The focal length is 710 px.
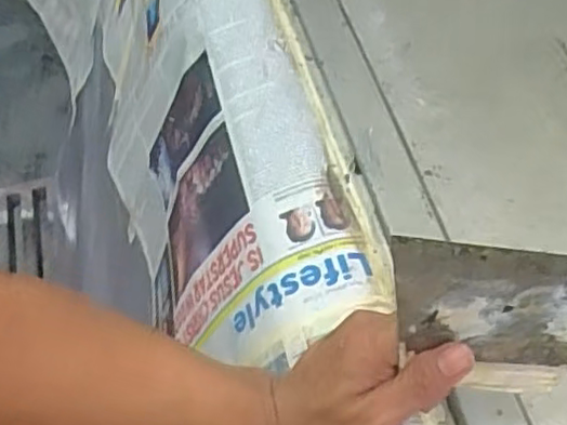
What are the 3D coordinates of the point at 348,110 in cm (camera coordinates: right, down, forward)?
(5.2, -8.1, 56.7)

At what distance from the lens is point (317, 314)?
1.552ft

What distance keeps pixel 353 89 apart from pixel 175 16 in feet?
0.673

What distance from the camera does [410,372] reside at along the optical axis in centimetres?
36.8

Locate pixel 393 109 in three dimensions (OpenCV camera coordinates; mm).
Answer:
(88, -82, 563)

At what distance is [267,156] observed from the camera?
0.547m

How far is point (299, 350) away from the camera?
0.471m

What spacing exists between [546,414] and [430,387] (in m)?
0.107

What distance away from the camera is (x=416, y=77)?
0.566 m

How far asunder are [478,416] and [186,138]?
345 mm

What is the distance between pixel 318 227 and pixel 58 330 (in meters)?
0.202

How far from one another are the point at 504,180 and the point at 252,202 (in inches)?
7.28

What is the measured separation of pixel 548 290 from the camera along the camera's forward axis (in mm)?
345

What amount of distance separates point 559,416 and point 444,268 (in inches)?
6.09

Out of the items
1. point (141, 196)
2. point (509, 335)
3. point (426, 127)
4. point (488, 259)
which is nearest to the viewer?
point (488, 259)

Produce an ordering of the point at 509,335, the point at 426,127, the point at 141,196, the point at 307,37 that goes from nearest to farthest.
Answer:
the point at 509,335
the point at 426,127
the point at 307,37
the point at 141,196

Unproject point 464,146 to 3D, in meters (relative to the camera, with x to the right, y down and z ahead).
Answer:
(0.135, -0.049, 0.520)

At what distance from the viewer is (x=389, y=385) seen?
36.9 centimetres

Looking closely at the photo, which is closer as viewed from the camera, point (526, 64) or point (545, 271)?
point (545, 271)

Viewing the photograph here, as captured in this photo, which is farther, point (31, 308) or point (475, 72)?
point (475, 72)

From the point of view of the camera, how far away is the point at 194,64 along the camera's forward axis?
0.643 meters

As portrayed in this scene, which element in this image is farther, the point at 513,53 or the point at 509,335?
the point at 513,53

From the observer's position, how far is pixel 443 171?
516mm
